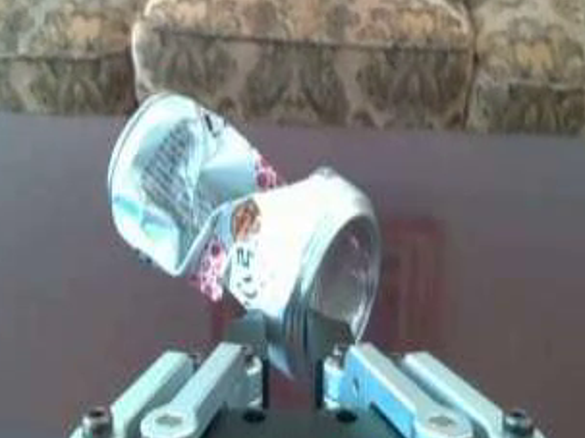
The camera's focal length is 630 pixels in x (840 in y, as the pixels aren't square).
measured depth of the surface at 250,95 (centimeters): 101.9
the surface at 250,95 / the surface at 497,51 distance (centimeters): 40.0
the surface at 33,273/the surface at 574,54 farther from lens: surface at 574,54
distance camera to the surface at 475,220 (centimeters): 56.3
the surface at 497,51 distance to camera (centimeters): 100.7
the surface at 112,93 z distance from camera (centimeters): 105.0
